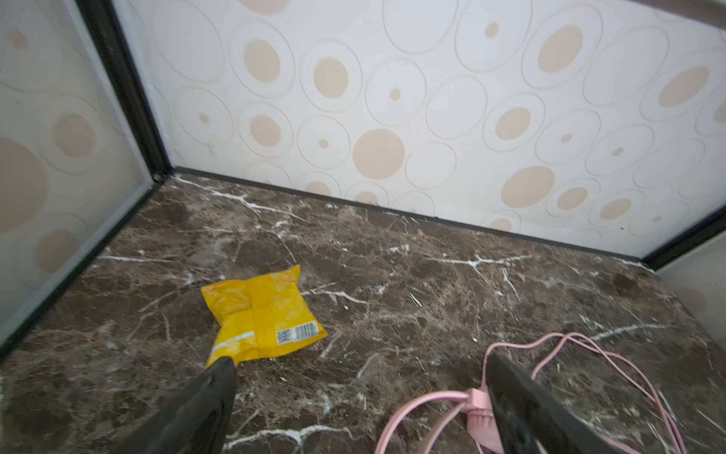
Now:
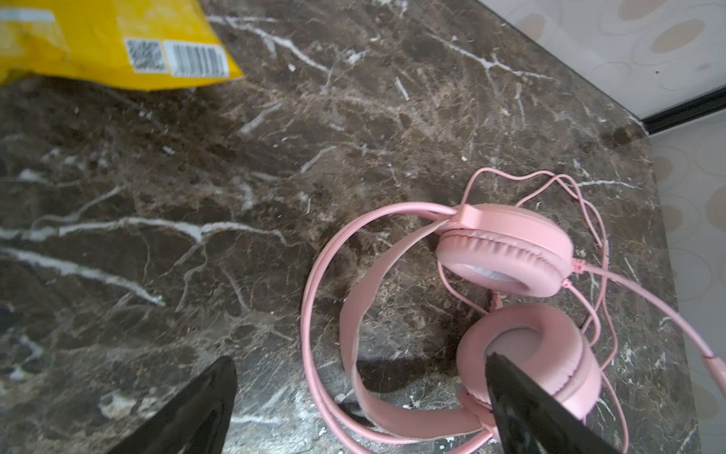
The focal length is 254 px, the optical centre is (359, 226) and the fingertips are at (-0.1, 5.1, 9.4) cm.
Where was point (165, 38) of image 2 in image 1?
[292, 326]
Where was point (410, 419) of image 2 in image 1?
out of view
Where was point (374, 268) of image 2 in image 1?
[418, 452]
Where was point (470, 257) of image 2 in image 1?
[487, 434]
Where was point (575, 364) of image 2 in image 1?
out of view
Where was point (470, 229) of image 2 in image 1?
[481, 408]
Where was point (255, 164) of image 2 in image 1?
[329, 378]
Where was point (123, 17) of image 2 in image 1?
[277, 322]
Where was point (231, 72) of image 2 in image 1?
[319, 331]
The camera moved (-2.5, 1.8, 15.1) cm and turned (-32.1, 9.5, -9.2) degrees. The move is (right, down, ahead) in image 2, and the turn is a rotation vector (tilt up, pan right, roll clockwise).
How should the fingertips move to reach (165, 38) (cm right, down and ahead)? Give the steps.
In image 1: (292, 326)
Lens distortion: small, but non-square pixels can throw off triangulation
Depth ≈ 14.0 cm
Right of the camera ≈ -10.8 cm
Down from the camera ≈ -9.7 cm
From the fingertips = (right, down, depth) − fingertips = (-10.8, -9.7, 14.0) − (-0.1, 5.1, 9.4) = (-10.7, -14.8, 4.6) cm
If I closed now, would that point be between the fingertips? no
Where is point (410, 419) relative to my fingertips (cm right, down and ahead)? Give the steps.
In image 1: out of view, so can't triangulate
Depth ≈ 17.9 cm
Right of the camera ≈ 3.6 cm
Down from the camera ≈ 12.7 cm
From the fingertips = (right, down, depth) − fingertips = (3.6, 12.7, 17.9) − (-0.1, 5.1, 9.4) = (3.7, 7.6, 8.5) cm
If I closed now, would that point be between the fingertips? no
